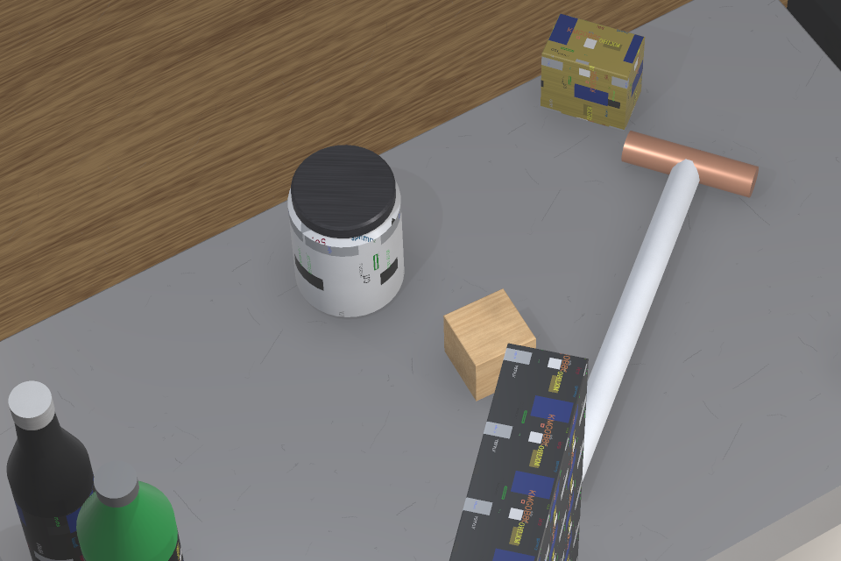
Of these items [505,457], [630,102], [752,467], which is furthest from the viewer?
[630,102]

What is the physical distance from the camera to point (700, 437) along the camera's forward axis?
84.57 inches

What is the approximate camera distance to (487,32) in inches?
129.81

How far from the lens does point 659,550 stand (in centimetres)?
209.4

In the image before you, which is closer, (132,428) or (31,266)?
(132,428)

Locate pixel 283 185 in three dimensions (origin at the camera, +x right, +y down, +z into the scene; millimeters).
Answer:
(-158, -110, 3180)

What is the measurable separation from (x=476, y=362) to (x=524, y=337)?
44mm

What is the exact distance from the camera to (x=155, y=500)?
1.939 meters

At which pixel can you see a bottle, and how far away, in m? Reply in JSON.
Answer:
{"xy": [46, 475], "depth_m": 1.957}

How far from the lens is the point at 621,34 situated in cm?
227.5

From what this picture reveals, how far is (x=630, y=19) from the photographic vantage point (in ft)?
10.838

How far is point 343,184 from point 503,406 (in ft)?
1.260

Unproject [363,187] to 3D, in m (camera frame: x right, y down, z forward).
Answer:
(-0.044, -0.072, 2.133)

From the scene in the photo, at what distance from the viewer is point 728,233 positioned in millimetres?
2253

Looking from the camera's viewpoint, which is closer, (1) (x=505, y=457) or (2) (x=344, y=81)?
(1) (x=505, y=457)

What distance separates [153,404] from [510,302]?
29.2 cm

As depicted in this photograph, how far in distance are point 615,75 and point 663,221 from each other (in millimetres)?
127

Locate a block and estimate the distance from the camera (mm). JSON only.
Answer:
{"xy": [484, 340], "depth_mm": 2139}

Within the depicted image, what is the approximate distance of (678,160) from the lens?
226.5 centimetres
